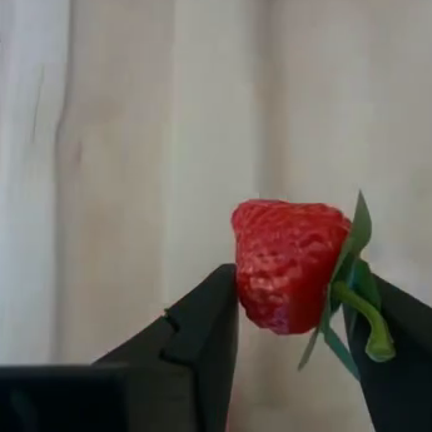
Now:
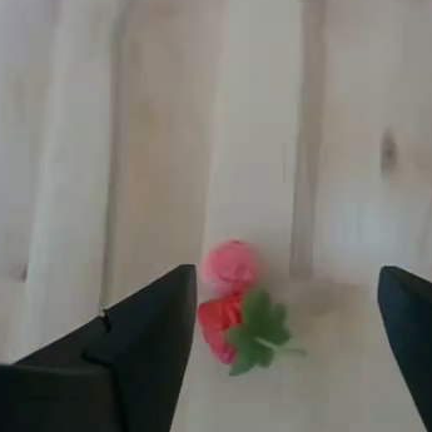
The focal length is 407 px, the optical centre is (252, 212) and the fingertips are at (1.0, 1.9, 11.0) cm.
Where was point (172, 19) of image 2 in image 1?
[117, 118]
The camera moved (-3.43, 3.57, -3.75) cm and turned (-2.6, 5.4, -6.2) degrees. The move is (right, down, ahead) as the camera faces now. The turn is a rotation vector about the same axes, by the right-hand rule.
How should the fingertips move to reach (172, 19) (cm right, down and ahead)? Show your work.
Same point in image 1: (117, 118)
Lens distortion: small
Without the rotation = (117, 118) rotated by (2.6, -5.4, 6.2) degrees = (84, 78)
Parallax in x = 84 - 172 = -88 px
Pixels from centre = 84 - 252 = -168 px
Depth = (focal length * move right - pixels from centre * move ahead) / parallax = (407 * (-3.43) - (-168) * (-3.75)) / (-88) = (-1396.01 - 630) / (-88) = -2026.01 / (-88) = 23.0 cm
Right of the camera = (x - centre x) * depth / focal length = (172 - 252) * 23.0 / 407 = -4.5 cm
Down from the camera = (y - centre y) * depth / focal length = (19 - 212) * 23.0 / 407 = -10.9 cm
From the fingertips = (right, down, depth) - fingertips = (-4.5, -10.9, 23.0) - (1.0, 1.9, 11.0) = (-5.5, -12.8, 12.0) cm
If I closed now, would that point be between the fingertips? no
